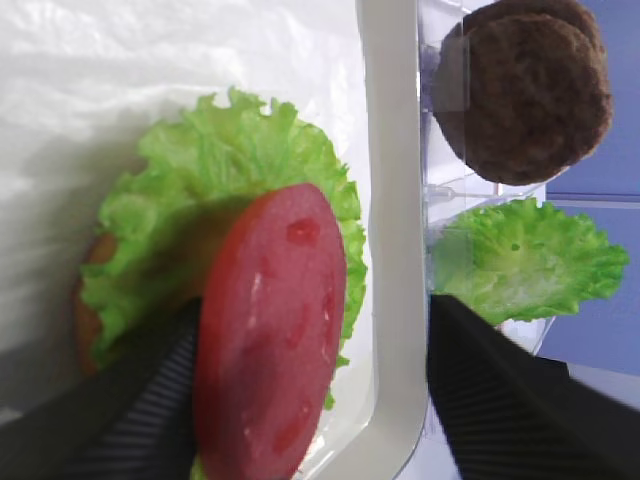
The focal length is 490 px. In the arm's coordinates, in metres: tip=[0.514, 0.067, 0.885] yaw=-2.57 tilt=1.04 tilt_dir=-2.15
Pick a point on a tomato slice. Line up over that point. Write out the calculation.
Tomato slice: at (269, 330)
Spot straight below the gripper: (295, 325)
Error right in the image ≈ -0.013 m
Error up in the image ≈ 0.002 m
Image right, in the arm's axes = (cos(yaw), sin(yaw)) = (cos(-2.57), sin(-2.57)) = (-0.841, -0.541)
Image up, in the arm's axes = (-sin(yaw), cos(yaw)) = (0.541, -0.841)
Move = error right · image right + error up · image up = -0.013 · (-0.841, -0.541) + 0.002 · (0.541, -0.841) = (0.012, 0.005) m
Goal = tip + move = (0.514, 0.067) + (0.012, 0.005) = (0.526, 0.072) m
Length of the move = √(0.012² + 0.005²) = 0.013 m
Already lined up (within 0.02 m)? 0.013 < 0.02, so yes
